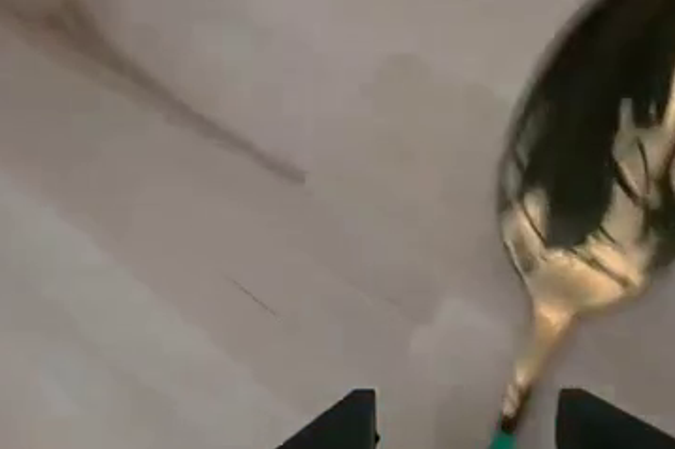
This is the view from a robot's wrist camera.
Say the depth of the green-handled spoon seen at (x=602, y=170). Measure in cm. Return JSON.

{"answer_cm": 12.9}

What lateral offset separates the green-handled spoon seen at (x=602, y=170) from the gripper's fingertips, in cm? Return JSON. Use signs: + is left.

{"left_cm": -3.0}

